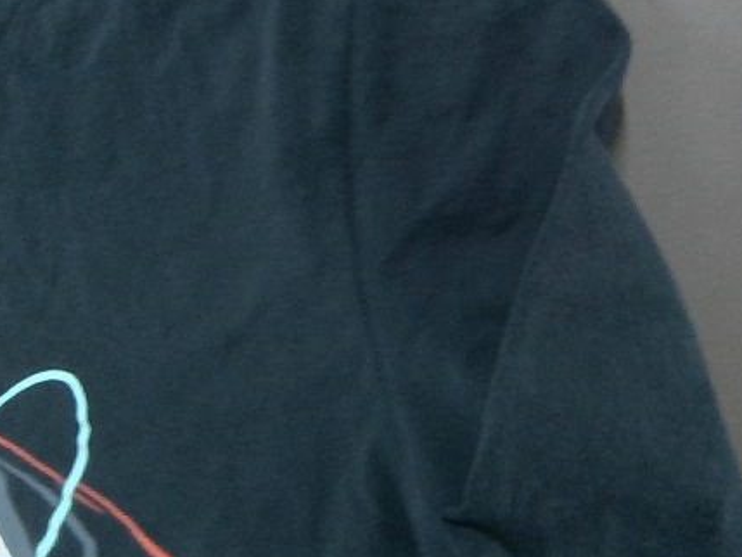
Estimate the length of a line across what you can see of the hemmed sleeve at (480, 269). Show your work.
Real span ≈ 8.1 cm
Endpoints: (367, 300), (646, 224)
Apparent span = √((646 − 367)² + (300 − 224)²) = 289 px
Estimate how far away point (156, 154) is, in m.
0.261
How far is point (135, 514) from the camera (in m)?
0.272
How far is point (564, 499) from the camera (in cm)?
19.4
